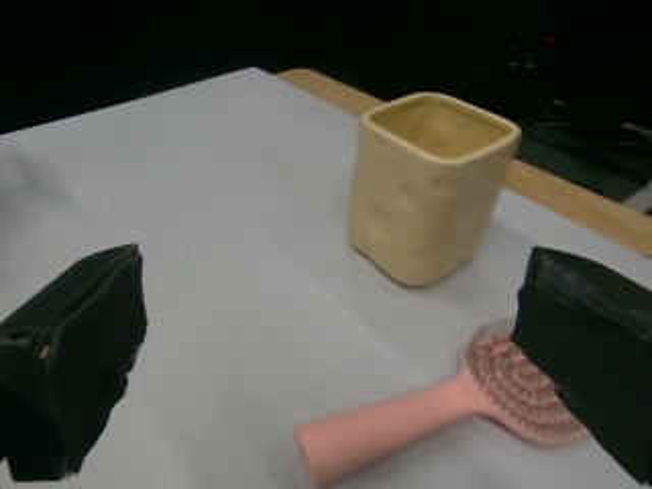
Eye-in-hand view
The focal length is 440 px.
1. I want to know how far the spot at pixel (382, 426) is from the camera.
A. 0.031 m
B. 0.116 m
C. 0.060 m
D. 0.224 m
D. 0.224 m
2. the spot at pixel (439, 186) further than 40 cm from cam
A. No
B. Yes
A. No
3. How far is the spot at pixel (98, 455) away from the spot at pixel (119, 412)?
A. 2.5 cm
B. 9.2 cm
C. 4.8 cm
A. 2.5 cm
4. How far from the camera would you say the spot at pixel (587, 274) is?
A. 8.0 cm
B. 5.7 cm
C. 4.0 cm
A. 8.0 cm
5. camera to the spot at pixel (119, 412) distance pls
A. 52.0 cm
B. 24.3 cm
B. 24.3 cm
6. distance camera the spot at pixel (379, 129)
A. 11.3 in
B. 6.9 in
A. 11.3 in
